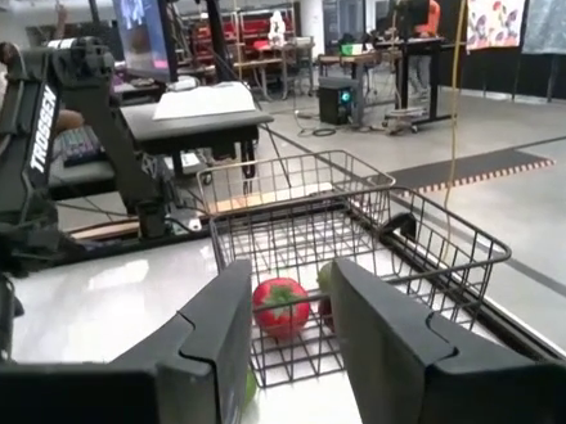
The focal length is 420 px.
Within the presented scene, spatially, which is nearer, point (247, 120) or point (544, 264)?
point (247, 120)

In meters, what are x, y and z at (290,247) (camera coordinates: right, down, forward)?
(0.011, 0.060, 0.718)

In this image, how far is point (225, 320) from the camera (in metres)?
0.07

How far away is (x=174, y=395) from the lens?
40 millimetres

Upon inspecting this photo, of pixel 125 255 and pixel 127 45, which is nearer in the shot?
pixel 125 255

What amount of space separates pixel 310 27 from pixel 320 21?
0.15 metres

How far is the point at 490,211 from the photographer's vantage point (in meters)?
2.82

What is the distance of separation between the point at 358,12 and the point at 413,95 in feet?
4.83

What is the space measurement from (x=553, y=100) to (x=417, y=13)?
231.8 centimetres

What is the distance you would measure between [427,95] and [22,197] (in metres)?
5.13

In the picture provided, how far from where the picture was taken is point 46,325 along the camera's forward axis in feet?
1.81

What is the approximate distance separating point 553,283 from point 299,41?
4.49m

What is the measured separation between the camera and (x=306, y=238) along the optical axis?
2.378 ft

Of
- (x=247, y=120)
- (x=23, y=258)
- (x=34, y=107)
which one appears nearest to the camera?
(x=23, y=258)

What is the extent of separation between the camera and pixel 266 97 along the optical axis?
5913 millimetres

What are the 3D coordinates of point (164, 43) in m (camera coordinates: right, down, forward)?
(-0.272, -0.386, 0.927)

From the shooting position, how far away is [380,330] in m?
0.07

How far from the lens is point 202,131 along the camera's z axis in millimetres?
1075

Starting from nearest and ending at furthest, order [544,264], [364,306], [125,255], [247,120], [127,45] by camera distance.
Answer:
[364,306] → [125,255] → [247,120] → [127,45] → [544,264]

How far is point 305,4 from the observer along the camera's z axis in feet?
17.95

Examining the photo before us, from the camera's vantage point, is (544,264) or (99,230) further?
(544,264)

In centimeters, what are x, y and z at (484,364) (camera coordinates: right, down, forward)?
(2.8, 2.1, 5.9)

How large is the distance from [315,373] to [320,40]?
574.0cm
